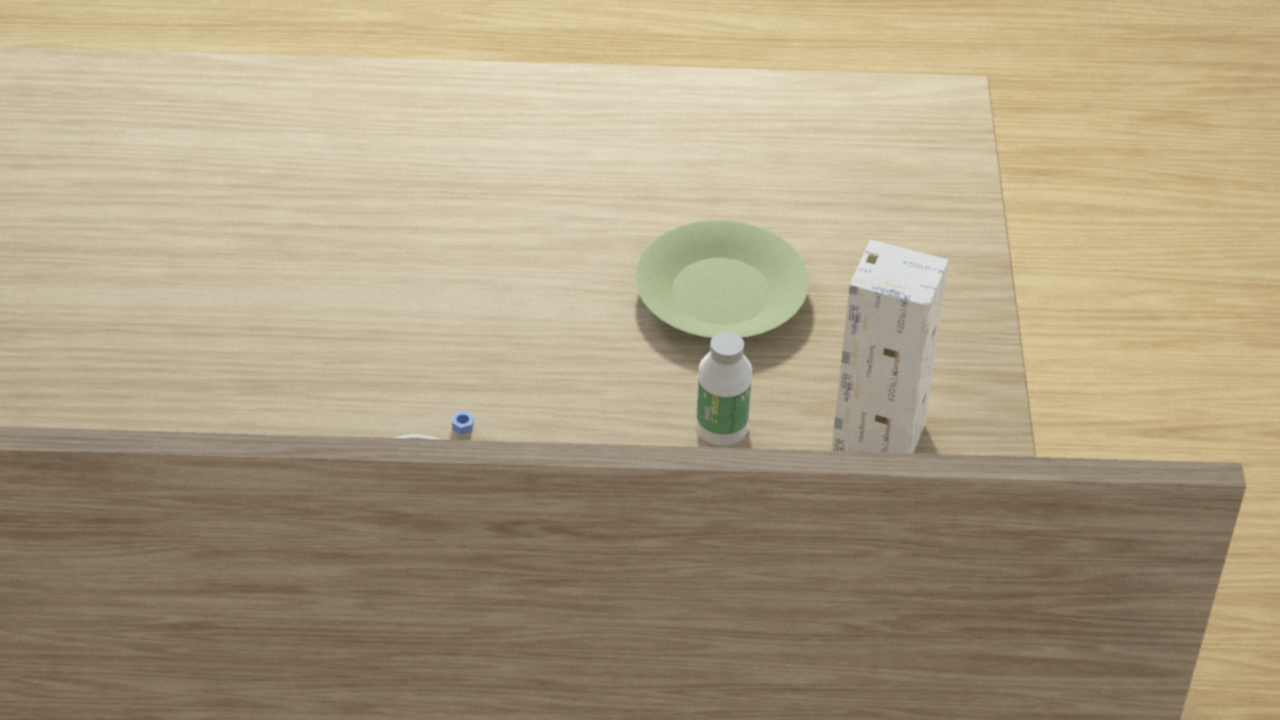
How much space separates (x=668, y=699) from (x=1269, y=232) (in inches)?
79.20

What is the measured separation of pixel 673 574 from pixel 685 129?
3.579 ft

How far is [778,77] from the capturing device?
2.752m

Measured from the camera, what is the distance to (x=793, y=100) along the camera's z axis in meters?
2.724

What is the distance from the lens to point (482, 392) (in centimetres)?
240.2

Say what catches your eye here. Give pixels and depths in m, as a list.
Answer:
- bottle (724,391): 2.309 m
- plate (722,278): 2.516 m

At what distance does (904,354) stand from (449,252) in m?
0.529

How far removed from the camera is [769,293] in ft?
8.209

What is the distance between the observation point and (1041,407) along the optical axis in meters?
3.279

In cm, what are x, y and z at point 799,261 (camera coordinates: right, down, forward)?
(15.8, -9.8, 251.0)

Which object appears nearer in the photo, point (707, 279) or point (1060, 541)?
point (1060, 541)

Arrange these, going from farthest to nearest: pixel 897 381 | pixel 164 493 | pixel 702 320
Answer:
pixel 702 320 > pixel 897 381 > pixel 164 493

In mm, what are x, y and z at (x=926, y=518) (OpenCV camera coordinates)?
(183, 101, 1622)

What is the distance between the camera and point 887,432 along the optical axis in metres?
2.316

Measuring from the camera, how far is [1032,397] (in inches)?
129.58

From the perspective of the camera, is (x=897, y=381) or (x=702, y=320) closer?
(x=897, y=381)

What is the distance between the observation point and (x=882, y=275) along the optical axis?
2.220 metres

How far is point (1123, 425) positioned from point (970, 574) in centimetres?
165.1
